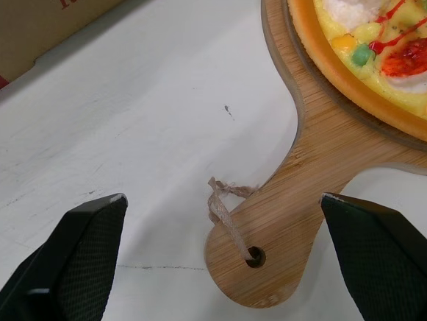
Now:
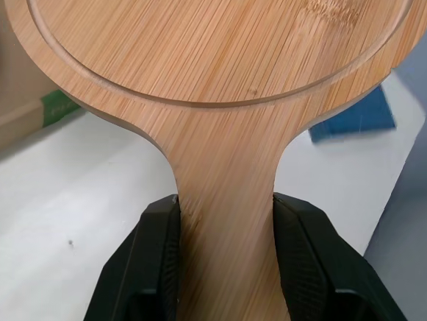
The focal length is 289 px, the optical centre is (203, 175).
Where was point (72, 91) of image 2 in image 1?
moved
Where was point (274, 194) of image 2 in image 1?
on the gripper
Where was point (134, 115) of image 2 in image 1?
moved
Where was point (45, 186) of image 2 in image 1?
[181, 49]
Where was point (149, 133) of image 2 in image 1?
moved
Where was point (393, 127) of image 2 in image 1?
out of view
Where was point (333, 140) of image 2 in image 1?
out of view
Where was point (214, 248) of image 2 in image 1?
moved
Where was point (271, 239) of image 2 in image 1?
moved
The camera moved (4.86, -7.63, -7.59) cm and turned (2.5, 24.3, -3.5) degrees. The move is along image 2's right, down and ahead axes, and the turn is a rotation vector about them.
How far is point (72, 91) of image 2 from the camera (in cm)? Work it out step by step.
Match in image 1: it moved, so can't triangulate
Depth by eye ≈ 10.9 cm
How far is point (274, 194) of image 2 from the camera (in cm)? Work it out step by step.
Match in image 1: it moves with the camera, so can't triangulate
Depth by eye ≈ 9.6 cm
